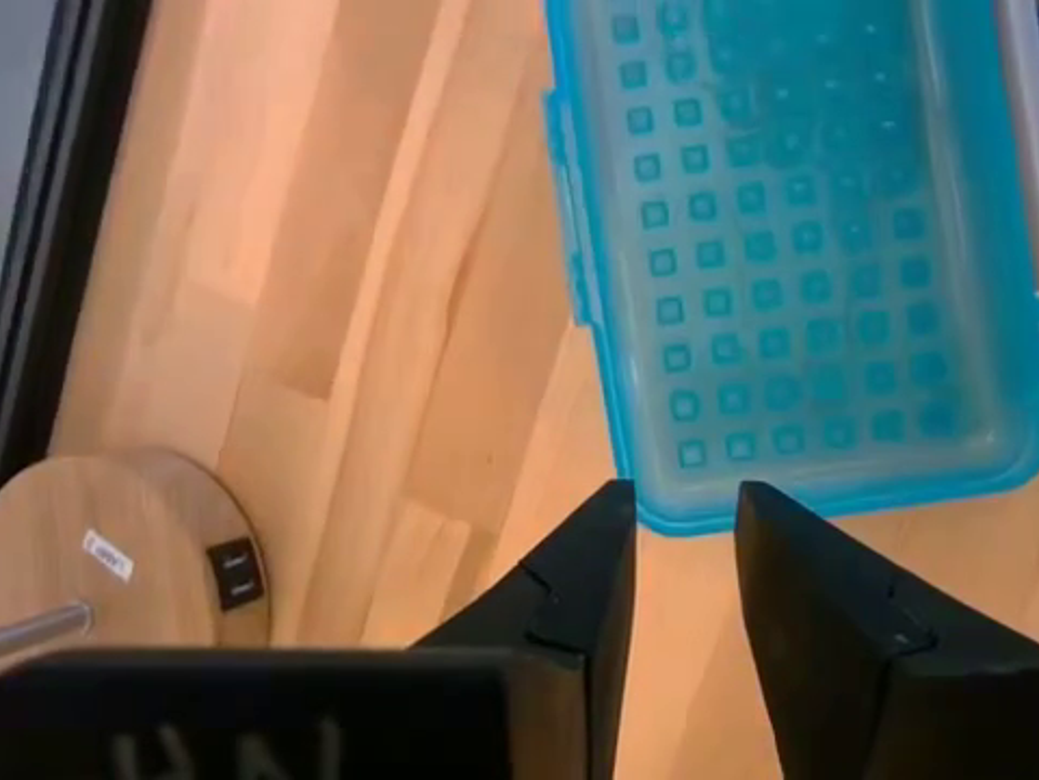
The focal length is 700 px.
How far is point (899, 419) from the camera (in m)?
0.24
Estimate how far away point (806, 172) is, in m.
0.25
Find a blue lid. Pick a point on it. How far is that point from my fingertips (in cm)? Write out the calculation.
Where the fingertips would meet: at (687, 521), depth ≈ 11.0 cm
Blue lid: at (797, 241), depth ≈ 24.7 cm
Ahead = object depth - fingertip depth = 24.7 - 11.0 = 13.7 cm
Right of the fingertips ≈ 5.2 cm
Down from the fingertips ≈ -7.4 cm
Total distance = √(ahead² + right² + down²) = √(13.7² + 5.2² + (-7.4)²) = 16.4 cm
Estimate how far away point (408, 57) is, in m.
0.29
